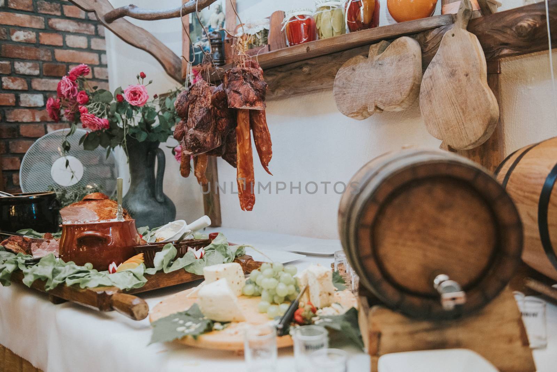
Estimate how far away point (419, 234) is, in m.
0.567
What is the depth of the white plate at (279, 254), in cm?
134.9
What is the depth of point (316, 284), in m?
0.766
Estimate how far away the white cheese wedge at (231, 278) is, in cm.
84.5
